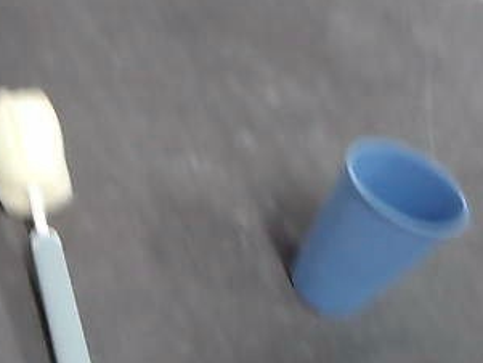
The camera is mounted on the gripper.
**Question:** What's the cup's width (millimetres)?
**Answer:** 71 millimeters.

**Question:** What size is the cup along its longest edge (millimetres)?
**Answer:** 121 millimeters.

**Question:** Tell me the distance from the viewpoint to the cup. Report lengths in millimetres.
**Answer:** 453 millimeters.

